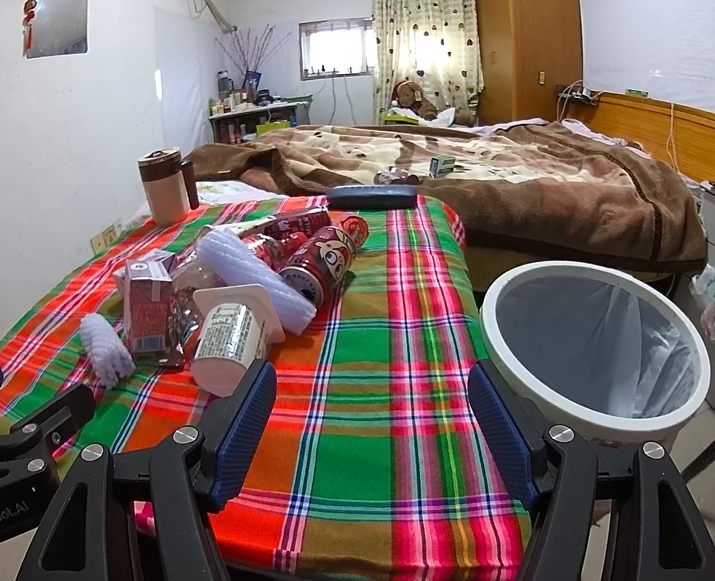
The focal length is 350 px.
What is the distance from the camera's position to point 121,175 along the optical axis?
53.78 inches

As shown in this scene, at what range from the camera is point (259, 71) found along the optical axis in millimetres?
2376

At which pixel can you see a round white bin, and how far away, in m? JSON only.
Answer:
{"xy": [596, 351], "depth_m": 0.333}

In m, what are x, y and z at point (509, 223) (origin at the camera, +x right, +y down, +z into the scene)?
(0.341, -0.148, 0.713)

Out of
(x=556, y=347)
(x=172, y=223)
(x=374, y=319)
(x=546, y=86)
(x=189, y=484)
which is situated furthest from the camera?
(x=546, y=86)

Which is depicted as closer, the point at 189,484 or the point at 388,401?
the point at 189,484

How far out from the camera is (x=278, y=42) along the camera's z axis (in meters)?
2.247

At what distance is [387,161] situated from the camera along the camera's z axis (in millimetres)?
1131

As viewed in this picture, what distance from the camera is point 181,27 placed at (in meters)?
1.574

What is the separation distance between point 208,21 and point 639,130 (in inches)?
116.64

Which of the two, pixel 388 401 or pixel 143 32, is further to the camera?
pixel 143 32

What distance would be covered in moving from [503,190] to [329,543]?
2.588 ft

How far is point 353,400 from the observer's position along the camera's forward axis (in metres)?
0.217

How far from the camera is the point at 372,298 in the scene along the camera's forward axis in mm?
317

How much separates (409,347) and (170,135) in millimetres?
2162

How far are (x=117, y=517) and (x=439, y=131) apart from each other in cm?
198.6

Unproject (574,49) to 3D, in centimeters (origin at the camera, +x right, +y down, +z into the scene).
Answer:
(141.8, -157.9, 151.5)

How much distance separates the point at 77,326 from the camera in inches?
11.63
